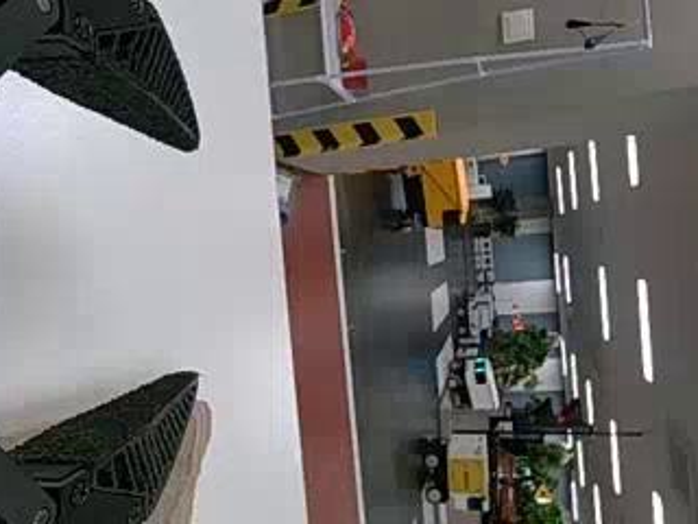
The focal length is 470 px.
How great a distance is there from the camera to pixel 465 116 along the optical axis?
192.3 centimetres

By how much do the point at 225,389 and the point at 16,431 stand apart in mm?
172

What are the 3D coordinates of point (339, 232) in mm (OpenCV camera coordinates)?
(-62, -209, 3354)

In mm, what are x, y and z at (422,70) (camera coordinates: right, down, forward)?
(305, -792, 1932)

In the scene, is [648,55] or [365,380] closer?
[648,55]

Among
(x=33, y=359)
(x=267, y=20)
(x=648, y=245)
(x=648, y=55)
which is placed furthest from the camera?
(x=648, y=245)

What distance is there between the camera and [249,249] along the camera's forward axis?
0.44 meters

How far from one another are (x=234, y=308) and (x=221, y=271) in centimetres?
3.6

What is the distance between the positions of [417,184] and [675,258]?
2.71 m

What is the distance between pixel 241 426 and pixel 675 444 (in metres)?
6.00

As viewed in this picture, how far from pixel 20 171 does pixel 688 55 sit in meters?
2.10

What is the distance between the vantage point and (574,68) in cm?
176.5

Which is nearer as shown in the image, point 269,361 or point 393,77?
point 269,361

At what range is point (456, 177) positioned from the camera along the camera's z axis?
4.47 m

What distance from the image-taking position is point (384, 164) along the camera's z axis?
2.65m

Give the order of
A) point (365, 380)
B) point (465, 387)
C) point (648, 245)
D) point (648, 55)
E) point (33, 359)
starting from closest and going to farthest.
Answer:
point (33, 359), point (648, 55), point (365, 380), point (648, 245), point (465, 387)

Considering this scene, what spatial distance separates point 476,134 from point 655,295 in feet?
14.42

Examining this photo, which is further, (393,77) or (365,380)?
(365,380)

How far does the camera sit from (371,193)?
4197 millimetres

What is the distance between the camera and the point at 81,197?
0.905ft

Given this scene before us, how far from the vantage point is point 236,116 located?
437 mm

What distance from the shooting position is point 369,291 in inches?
155.36

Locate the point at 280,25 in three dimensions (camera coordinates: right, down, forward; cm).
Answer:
(-30.6, -106.7, 213.8)
